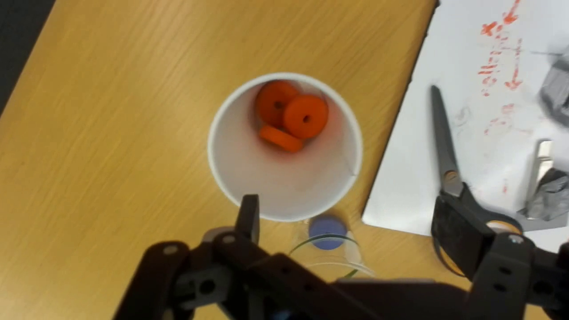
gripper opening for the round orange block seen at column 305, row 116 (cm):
4
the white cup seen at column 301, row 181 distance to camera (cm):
23
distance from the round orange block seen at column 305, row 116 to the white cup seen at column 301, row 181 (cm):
6
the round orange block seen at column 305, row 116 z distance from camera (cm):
26
